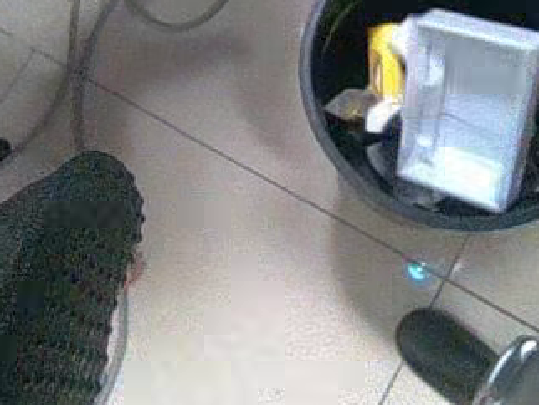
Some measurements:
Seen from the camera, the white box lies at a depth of 552 mm.
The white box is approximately 104 mm in width.
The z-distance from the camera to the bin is 557 mm.
